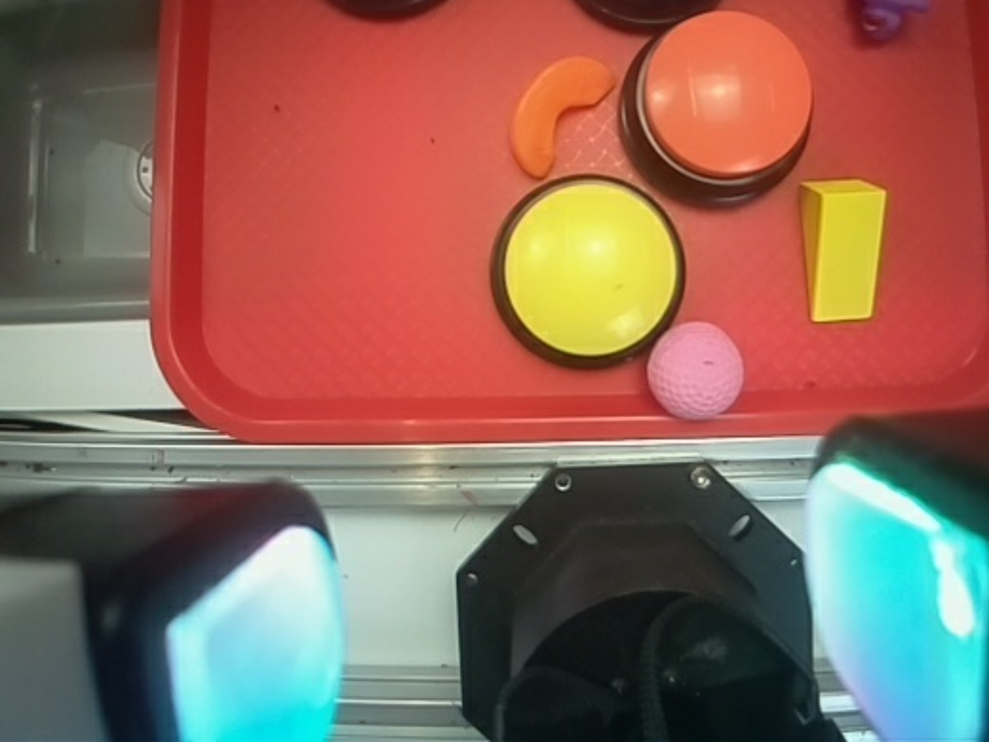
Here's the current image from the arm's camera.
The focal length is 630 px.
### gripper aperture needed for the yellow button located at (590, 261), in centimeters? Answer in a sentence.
Edge to edge, the yellow button located at (590, 261) spans 8 cm.

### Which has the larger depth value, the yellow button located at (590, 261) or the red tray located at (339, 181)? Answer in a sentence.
Comparing how far the yellow button located at (590, 261) and the red tray located at (339, 181) are from the camera, the farther is the red tray.

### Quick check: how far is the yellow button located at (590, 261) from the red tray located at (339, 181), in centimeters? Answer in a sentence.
From the yellow button located at (590, 261) to the red tray located at (339, 181) it is 13 cm.

